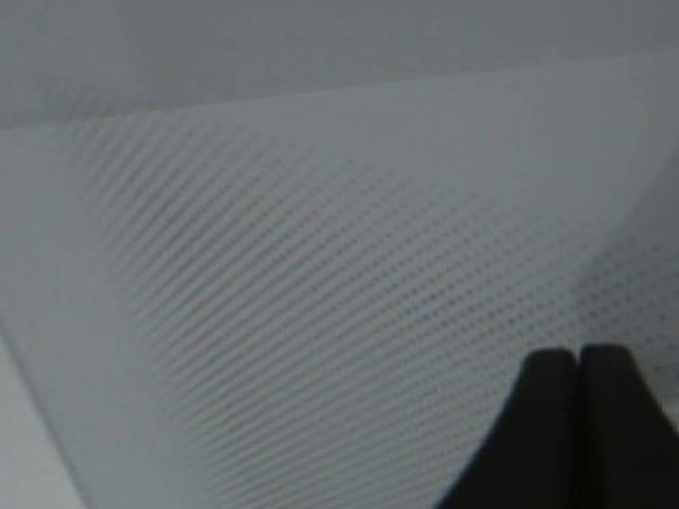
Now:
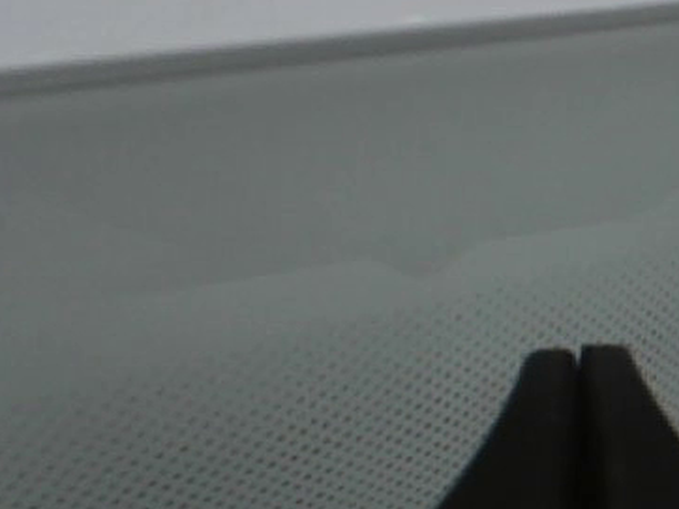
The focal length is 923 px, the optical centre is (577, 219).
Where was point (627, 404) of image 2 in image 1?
on the gripper
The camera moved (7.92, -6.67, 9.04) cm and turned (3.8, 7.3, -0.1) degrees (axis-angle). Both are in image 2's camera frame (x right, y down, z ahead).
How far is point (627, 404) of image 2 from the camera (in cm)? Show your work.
Match in image 1: it moves with the camera, so can't triangulate
Depth: about 10.0 cm
